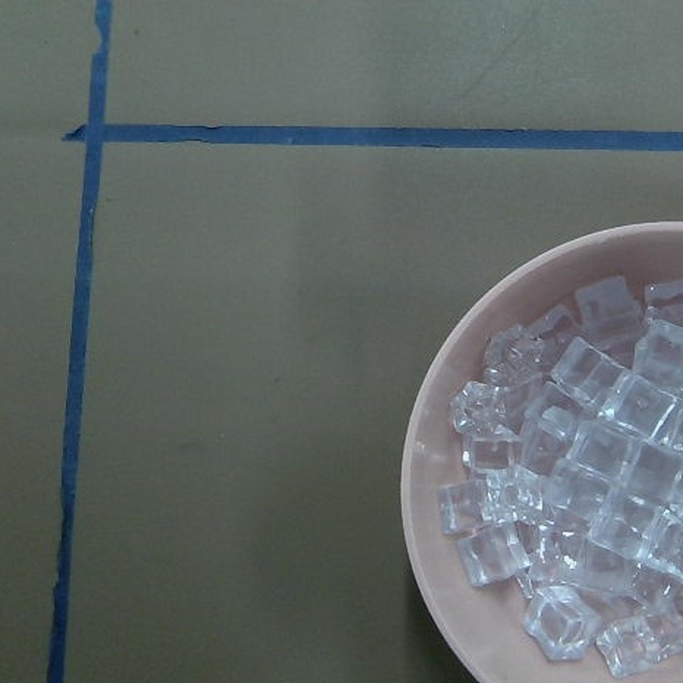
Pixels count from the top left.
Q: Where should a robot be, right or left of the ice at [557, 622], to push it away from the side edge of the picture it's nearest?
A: right
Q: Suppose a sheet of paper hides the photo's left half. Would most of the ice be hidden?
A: no
